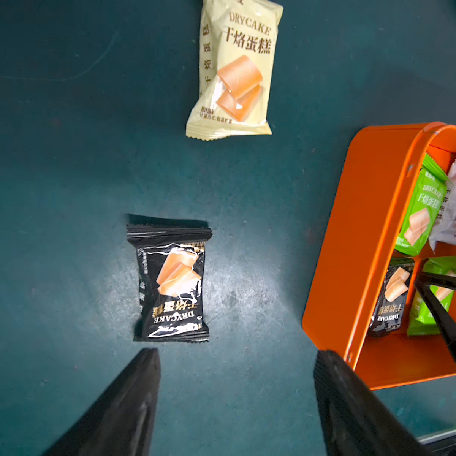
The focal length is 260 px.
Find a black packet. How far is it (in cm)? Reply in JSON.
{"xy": [170, 247], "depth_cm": 15.8}
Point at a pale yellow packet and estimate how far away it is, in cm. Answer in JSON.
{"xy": [238, 26], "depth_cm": 13.7}
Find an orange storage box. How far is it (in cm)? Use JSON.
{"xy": [395, 360], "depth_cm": 23.0}
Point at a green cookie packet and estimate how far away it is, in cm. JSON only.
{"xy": [431, 187], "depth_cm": 21.9}
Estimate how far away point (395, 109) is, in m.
0.204
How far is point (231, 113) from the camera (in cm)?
14.7
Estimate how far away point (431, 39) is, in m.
0.199
